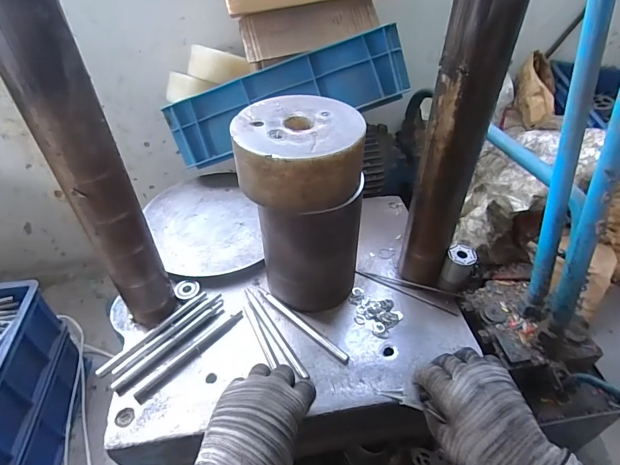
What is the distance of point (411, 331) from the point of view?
0.528 metres

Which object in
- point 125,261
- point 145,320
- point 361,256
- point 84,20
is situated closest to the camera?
point 125,261

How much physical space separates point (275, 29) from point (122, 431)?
25.38 inches

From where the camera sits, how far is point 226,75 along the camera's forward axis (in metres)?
0.793

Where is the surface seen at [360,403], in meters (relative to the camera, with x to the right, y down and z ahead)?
(0.059, 0.201, 0.458)

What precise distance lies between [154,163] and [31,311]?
17.74 inches

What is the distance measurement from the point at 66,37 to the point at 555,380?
28.35 inches

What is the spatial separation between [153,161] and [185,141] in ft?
1.235

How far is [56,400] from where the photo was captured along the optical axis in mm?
836

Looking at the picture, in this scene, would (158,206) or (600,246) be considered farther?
(600,246)

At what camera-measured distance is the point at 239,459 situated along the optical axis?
1.131ft

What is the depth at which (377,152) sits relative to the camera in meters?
0.844

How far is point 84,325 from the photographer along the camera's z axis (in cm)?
101.4

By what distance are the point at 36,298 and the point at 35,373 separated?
0.147 m

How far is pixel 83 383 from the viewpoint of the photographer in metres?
0.891

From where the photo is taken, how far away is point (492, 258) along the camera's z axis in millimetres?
707

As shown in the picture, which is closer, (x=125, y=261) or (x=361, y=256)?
(x=125, y=261)

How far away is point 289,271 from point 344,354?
0.124 metres

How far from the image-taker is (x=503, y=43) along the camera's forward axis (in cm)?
36.2

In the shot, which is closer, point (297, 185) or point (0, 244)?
point (297, 185)

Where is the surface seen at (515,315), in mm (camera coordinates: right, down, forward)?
(335, 135, 640)

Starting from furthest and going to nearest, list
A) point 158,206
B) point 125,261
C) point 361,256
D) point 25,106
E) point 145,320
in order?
point 158,206 > point 361,256 > point 145,320 > point 125,261 > point 25,106

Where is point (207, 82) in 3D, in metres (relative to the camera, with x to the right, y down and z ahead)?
(-0.210, -0.307, 0.802)
